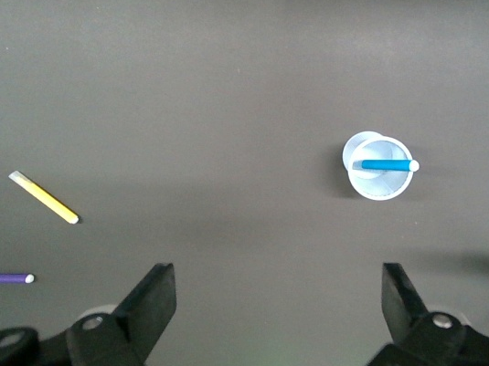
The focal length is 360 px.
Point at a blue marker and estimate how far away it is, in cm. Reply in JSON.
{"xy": [385, 165], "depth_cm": 46.1}
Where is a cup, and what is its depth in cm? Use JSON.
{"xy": [368, 145], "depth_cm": 53.0}
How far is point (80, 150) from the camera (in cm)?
59.0
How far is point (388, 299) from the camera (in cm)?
13.6
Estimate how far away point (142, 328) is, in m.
0.120
